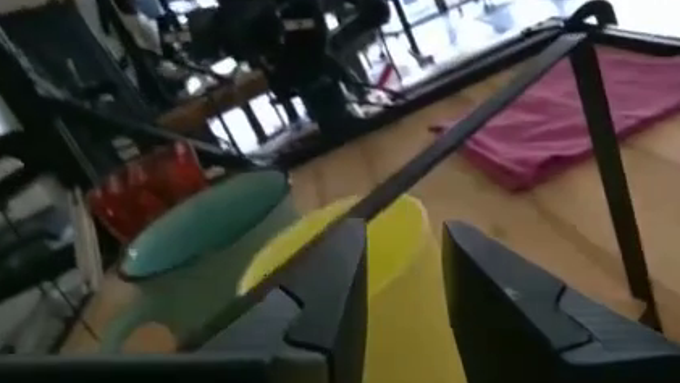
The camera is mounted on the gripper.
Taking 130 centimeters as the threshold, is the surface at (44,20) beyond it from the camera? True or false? true
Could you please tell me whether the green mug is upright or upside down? Upright
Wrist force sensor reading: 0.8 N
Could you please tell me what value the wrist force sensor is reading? 0.8 N
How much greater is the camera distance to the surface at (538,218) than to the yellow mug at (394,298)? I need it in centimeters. 22.0
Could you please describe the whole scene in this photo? The view looks past two dark gripper fingers at a light wooden surface holding a yellow cup, a green mug and a reddish object. A pink cloth lies on the right, and thin dark bars cross the view. The background is blurry, with dark equipment and bright areas.
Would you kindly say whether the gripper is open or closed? Open
